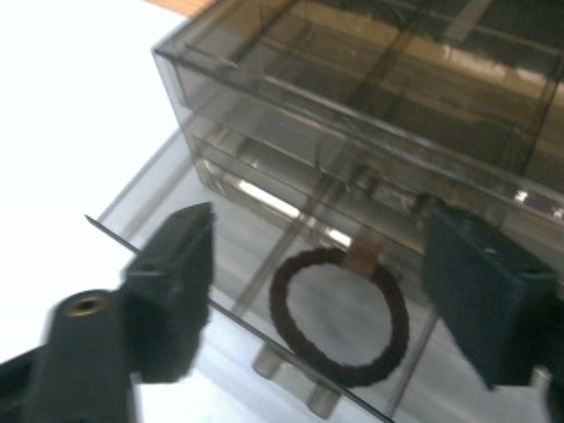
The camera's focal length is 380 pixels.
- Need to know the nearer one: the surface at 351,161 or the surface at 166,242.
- The surface at 166,242
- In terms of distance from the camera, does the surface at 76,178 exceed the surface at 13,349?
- Yes
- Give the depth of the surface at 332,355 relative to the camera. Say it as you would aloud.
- Twenty centimetres
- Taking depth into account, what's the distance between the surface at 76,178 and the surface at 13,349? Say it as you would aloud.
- Eleven centimetres
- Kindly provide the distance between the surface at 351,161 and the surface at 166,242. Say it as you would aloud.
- Nine centimetres
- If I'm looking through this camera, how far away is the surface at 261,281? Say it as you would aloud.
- Twenty-two centimetres
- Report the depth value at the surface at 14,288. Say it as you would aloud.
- Twenty-two centimetres
